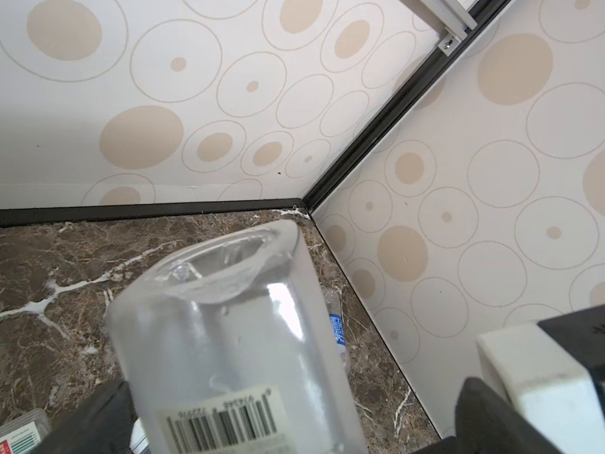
1. Hey, which is nearer the camera, the spot at 114,259 or the spot at 428,57?
the spot at 114,259
2. Of the spot at 419,296 and the spot at 566,28, which is a longer way from the camera?
the spot at 419,296
3. Kindly provide the distance between the spot at 566,28 and the spot at 274,352. In inches, please.
about 26.1 inches
4. In this picture, how far from the camera is the spot at 274,352? In inches, please.
about 3.4 inches
5. Work out how far the spot at 602,353 is from the camera's viewpoint. In inches, please.
about 4.1 inches
6. Depth of the spot at 573,348 from the viewer? In inches, please.
about 4.3 inches
7. Could you work out the distance between the spot at 428,57 and the spot at 573,348? In inches, please.
about 24.6 inches
